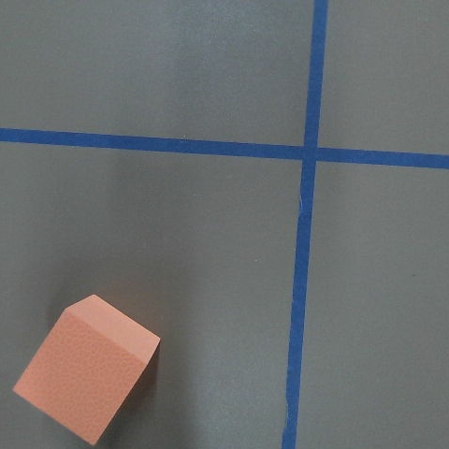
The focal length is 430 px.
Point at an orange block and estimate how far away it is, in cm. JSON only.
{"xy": [94, 354], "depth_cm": 25.5}
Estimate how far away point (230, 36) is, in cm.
32.2
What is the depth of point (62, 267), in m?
0.328
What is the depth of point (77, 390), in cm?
25.3
